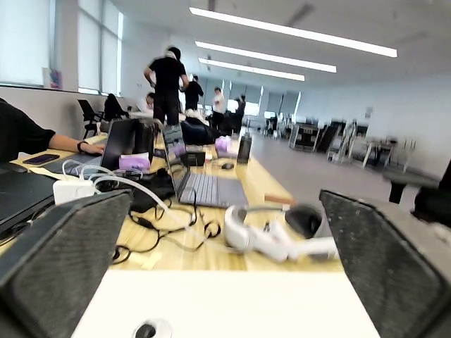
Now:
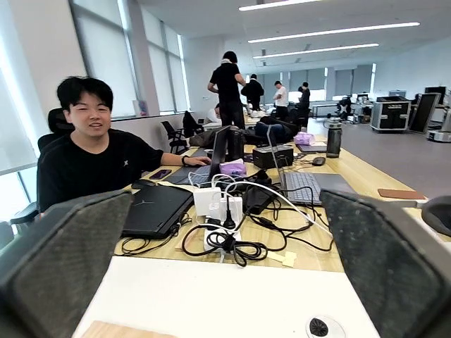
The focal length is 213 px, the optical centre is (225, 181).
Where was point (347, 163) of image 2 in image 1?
[251, 170]
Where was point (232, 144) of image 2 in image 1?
[139, 136]
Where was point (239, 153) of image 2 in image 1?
[148, 147]
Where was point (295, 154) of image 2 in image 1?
[209, 156]
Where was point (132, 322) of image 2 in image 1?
out of view
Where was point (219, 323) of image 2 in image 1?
out of view
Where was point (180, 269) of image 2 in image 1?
hidden
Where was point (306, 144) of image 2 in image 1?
[223, 149]
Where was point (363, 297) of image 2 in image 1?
on the gripper
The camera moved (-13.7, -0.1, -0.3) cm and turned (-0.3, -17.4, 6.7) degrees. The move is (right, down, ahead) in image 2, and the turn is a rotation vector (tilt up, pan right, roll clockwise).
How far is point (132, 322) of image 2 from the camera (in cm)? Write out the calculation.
Match in image 1: out of view, so can't triangulate
Depth ~ 34.2 cm
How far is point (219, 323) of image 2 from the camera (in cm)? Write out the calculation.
Match in image 1: out of view, so can't triangulate
Depth ~ 33.3 cm
